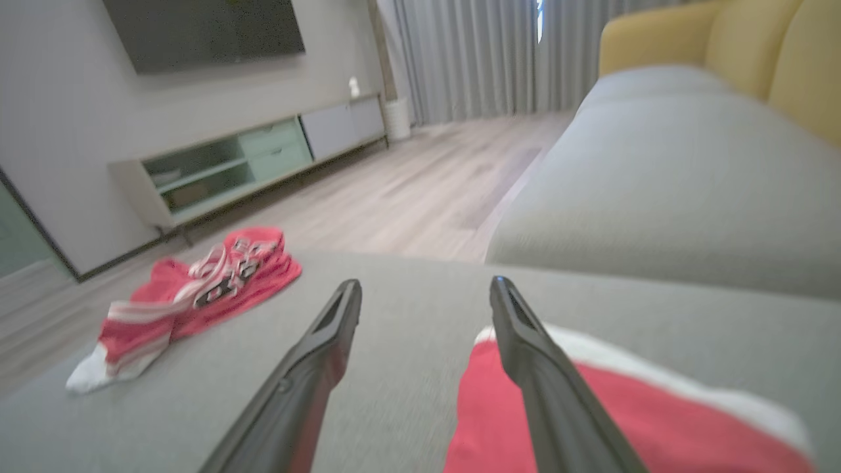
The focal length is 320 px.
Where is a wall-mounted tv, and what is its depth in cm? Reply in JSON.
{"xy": [179, 33], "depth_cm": 176.9}
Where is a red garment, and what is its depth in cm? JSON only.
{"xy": [684, 435], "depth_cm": 12.9}
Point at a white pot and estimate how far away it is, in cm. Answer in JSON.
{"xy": [398, 132], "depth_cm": 325.1}
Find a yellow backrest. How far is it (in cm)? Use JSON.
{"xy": [751, 22], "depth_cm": 114.6}
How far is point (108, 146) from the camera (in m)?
1.66
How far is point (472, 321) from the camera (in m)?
0.29
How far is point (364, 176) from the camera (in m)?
2.35
